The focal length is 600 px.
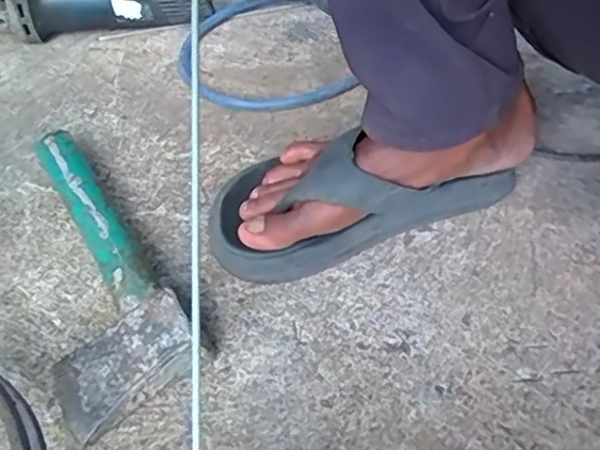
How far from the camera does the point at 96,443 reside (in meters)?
0.372

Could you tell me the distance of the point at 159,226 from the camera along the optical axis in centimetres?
48.5

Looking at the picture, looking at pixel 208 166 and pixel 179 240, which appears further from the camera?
pixel 208 166

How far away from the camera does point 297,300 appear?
435mm

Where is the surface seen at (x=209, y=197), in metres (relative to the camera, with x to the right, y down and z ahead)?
(-0.077, -0.024, 0.509)

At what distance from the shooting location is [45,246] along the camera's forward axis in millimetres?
477

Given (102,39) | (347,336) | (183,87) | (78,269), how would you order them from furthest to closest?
(102,39) → (183,87) → (78,269) → (347,336)

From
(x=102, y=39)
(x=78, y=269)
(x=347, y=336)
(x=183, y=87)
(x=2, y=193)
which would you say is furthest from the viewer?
(x=102, y=39)

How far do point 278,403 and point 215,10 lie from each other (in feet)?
1.573

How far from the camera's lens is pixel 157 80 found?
623 mm

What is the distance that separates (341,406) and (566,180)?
0.274 metres

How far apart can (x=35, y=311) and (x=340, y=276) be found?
0.720ft

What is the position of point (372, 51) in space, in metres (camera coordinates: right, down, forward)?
(0.042, -0.101, 0.342)

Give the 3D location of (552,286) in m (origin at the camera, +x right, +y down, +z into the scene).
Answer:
(0.177, 0.042, 0.434)

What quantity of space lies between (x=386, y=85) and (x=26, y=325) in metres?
0.297

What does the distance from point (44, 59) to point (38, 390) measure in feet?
1.346

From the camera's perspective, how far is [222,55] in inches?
25.59

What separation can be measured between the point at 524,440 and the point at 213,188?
0.297 meters

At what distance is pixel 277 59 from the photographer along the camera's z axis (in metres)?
0.643

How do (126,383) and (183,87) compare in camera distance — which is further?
(183,87)

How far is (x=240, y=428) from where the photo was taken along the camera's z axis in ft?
1.232

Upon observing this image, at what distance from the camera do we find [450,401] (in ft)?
1.255

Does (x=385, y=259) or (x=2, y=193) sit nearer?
(x=385, y=259)
